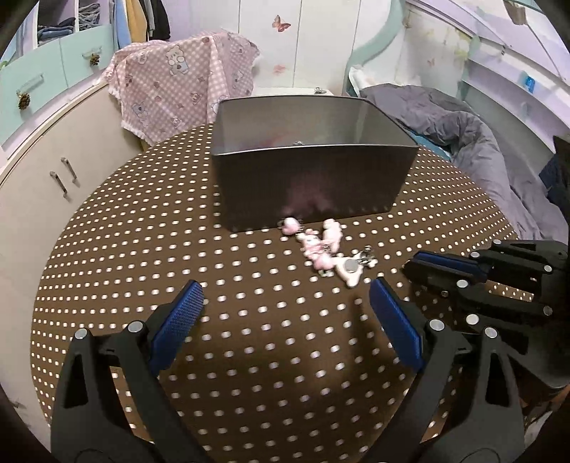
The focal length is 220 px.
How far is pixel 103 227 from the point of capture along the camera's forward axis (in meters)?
0.151

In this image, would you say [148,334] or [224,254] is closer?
[148,334]

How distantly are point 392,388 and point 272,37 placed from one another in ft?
5.363

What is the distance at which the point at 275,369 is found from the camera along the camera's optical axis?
3.87 inches

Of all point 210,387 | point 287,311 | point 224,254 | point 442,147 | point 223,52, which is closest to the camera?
point 210,387

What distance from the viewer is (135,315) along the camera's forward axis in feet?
0.355

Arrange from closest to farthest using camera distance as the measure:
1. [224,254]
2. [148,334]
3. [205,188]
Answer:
[148,334]
[224,254]
[205,188]

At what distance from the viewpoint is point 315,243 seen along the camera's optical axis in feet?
0.482

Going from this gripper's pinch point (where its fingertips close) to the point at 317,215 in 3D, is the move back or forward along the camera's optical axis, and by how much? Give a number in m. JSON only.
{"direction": "forward", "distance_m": 0.030}

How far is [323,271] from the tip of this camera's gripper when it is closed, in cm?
2.6

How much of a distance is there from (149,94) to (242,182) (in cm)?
91.4

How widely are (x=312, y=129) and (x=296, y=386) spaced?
0.210m

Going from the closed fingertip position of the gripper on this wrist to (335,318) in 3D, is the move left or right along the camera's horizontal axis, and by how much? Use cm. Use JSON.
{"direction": "right", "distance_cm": 3.0}

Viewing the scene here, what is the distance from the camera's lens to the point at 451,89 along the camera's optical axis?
49.78 inches

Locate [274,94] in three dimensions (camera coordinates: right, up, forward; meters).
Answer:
(-0.071, 0.808, 1.248)

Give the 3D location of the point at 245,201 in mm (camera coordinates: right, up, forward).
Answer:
(-25, 12, 136)

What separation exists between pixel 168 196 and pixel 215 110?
682 millimetres

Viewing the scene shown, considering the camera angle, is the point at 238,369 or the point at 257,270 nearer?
the point at 238,369

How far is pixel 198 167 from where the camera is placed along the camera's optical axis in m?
0.205

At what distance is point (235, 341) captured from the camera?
10.8cm

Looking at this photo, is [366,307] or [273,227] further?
[273,227]

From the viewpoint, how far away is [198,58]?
605mm

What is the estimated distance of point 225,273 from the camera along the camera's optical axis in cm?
13.6

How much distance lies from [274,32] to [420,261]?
156.0cm

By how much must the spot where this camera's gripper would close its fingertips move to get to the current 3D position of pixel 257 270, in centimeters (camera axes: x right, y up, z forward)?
(-1.8, 0.3, 0.8)

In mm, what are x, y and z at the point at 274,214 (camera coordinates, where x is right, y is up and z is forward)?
(-8, 4, 151)

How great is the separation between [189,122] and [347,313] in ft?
3.014
